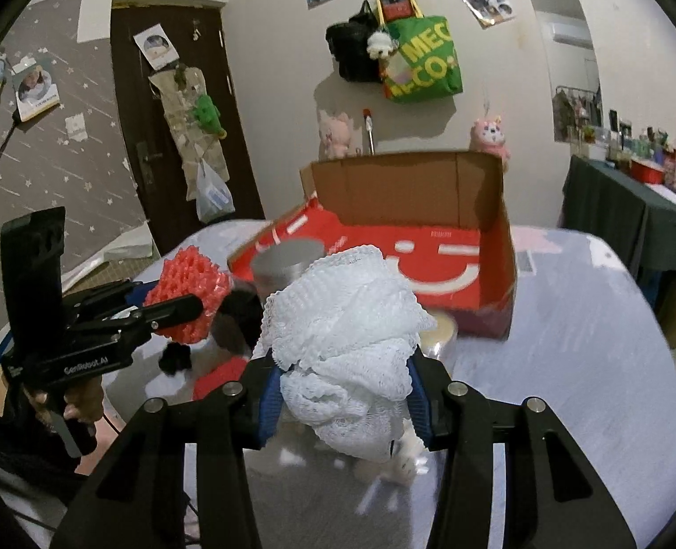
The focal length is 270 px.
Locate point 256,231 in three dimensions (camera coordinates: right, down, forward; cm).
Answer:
(-19.6, -10.4, 63.7)

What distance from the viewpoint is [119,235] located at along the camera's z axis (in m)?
0.901

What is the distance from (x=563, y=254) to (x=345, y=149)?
1160 mm

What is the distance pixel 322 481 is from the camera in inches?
6.23

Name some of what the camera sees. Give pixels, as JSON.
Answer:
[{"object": "white mesh bath pouf", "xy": [345, 338]}]

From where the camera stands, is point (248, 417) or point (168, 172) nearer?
point (248, 417)

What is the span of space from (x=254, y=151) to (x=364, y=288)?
5.865 feet

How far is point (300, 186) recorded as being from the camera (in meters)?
1.599

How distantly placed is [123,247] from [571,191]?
2004 millimetres

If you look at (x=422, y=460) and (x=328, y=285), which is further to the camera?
(x=422, y=460)

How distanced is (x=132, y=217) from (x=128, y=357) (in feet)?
3.915

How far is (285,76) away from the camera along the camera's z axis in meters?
1.221

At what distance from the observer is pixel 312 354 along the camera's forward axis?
0.085 meters

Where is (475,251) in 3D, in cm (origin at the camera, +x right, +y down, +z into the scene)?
(20.7, -3.4, 37.8)

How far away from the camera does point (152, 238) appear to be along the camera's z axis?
1.054 meters

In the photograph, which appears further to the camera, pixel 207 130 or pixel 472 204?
pixel 207 130

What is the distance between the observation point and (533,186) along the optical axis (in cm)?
101.2

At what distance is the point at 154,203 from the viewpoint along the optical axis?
1077mm
